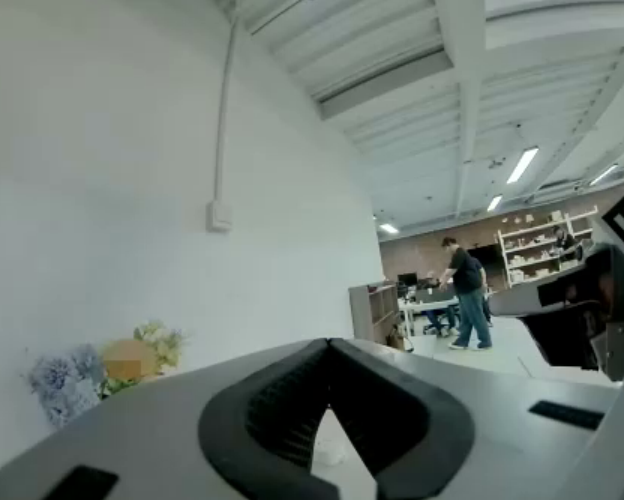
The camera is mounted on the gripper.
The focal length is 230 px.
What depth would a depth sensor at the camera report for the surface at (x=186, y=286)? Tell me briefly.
The depth is 0.65m.
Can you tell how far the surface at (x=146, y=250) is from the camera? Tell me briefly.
I'd estimate 0.56m.
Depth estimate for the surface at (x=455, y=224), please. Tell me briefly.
Estimated at 4.88m.
